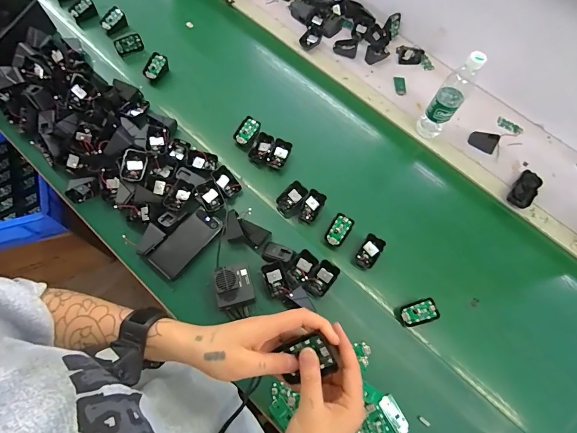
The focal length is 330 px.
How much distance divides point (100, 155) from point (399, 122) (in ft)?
2.397

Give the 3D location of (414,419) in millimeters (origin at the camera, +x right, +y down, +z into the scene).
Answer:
(230, 372, 607)

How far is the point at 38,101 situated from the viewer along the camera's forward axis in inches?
29.82

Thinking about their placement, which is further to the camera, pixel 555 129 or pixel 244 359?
pixel 555 129

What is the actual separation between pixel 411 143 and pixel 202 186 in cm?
54.0

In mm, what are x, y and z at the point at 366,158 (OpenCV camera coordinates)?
(203, -150, 860)

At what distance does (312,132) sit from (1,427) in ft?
2.516

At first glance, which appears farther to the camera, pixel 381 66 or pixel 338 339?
pixel 381 66

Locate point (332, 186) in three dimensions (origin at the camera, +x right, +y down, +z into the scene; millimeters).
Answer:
(113, -78, 850)

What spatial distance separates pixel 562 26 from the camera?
2.599 feet

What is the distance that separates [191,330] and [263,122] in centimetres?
61.1

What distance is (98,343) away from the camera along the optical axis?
0.348m

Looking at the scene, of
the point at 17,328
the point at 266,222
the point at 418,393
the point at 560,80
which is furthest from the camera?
the point at 560,80

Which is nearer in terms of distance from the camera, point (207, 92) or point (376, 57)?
point (207, 92)

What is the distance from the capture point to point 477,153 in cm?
85.7

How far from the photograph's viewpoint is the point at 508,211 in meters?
0.785

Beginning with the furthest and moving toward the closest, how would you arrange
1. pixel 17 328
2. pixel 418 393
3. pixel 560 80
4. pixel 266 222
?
pixel 560 80, pixel 266 222, pixel 418 393, pixel 17 328

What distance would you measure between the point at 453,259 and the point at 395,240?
0.464 ft

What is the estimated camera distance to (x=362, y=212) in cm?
84.8

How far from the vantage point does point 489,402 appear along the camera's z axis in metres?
0.631

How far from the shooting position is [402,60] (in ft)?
3.182

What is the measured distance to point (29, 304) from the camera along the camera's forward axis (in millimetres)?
315

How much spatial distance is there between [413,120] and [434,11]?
31.3cm
